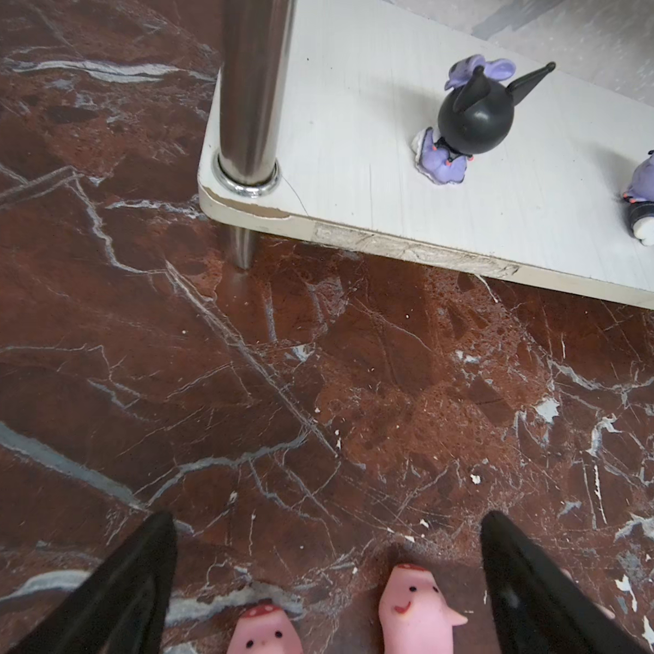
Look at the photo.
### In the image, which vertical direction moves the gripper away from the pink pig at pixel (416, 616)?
up

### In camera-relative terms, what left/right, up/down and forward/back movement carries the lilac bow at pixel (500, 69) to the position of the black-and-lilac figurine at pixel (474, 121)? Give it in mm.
left: 13 millimetres, down: 24 millimetres, back: 2 millimetres

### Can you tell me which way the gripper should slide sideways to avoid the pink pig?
left

